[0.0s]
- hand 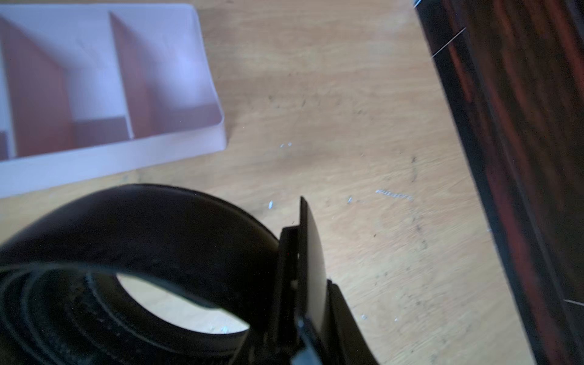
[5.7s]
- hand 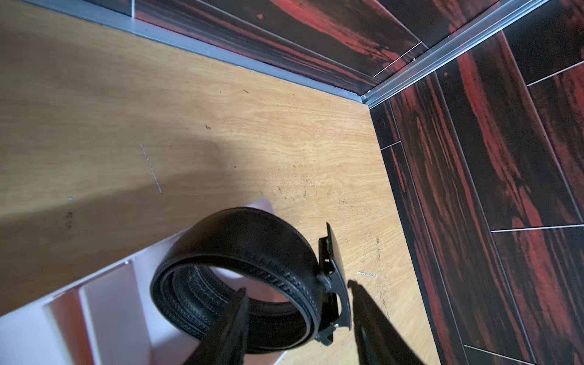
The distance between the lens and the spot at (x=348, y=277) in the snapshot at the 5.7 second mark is 34.1 cm.
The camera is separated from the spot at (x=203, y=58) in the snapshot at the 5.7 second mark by 27.8 cm.
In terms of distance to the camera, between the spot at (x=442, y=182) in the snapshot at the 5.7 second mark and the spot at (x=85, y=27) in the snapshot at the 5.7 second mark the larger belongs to the spot at (x=442, y=182) in the snapshot at the 5.7 second mark.
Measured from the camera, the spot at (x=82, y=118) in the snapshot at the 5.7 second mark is 18.3 cm away.
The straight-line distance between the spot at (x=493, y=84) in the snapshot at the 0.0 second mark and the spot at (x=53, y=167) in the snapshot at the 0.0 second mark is 58.8 cm.
